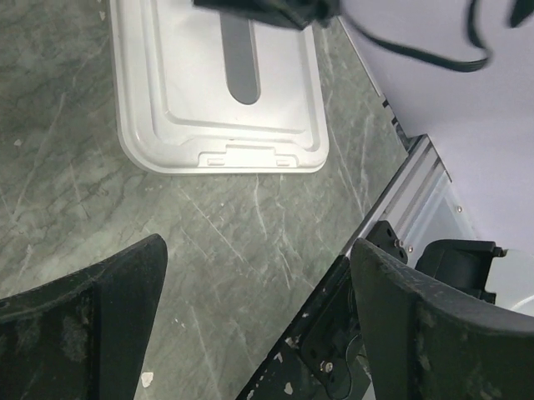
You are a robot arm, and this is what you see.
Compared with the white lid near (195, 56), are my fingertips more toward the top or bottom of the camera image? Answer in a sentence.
The fingertips are closer to the bottom edge than the white lid near (195, 56).

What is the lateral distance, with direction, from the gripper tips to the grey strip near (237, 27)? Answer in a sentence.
The side offset from the fingertips to the grey strip near (237, 27) works out to 0.028 meters to the left.

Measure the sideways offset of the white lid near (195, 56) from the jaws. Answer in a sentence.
Lining my fingers up with the white lid takes a sideways move of 0.060 meters to the left.

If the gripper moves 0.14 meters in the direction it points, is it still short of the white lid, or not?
Yep.

